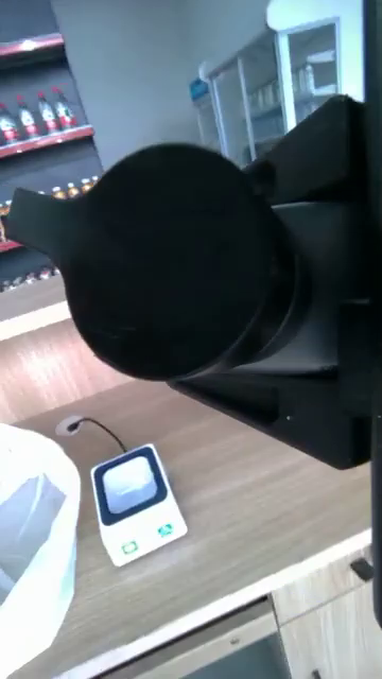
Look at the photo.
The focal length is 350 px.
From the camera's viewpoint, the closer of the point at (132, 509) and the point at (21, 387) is the point at (132, 509).
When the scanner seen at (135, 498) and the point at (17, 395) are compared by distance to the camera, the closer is the scanner seen at (135, 498).
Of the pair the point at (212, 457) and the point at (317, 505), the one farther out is the point at (212, 457).
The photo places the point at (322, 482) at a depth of 45.6 centimeters.
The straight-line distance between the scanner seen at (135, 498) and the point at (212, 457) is 14.9 centimeters.
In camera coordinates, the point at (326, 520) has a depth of 41.3 centimeters.
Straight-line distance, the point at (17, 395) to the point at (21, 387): 1.9 centimeters.
